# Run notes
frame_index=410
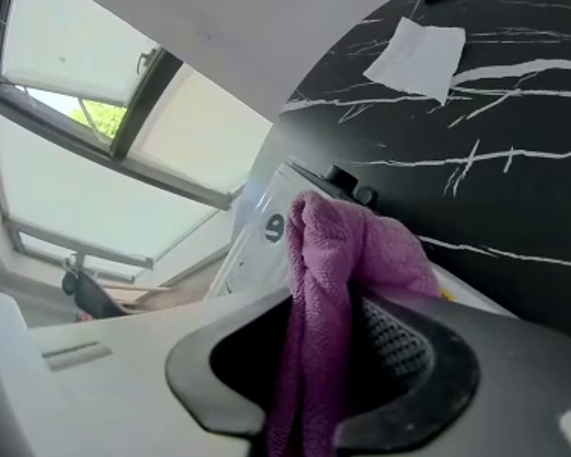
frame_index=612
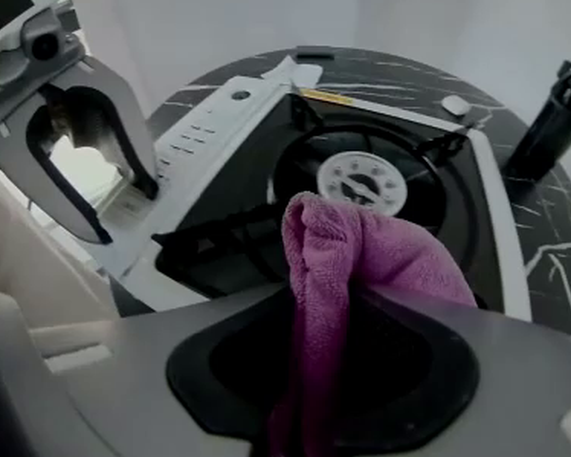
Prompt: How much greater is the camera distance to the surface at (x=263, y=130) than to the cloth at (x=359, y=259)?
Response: ~9.7 centimeters

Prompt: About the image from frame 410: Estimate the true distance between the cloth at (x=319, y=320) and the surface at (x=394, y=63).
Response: ~28.6 centimeters

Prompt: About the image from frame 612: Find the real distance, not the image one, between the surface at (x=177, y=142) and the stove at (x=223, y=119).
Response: ~5.0 centimeters

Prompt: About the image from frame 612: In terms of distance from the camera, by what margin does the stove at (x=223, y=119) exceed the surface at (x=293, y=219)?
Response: ~9.5 centimeters

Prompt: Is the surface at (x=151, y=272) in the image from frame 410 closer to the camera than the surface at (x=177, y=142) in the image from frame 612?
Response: No

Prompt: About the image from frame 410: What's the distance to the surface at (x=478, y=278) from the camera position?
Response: ~13.9 centimeters

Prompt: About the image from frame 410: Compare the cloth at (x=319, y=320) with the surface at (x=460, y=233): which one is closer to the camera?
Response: The cloth at (x=319, y=320)

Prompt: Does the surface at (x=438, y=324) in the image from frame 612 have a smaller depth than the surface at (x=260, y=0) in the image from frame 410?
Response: Yes

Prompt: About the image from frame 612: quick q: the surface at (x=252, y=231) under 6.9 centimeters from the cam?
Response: No

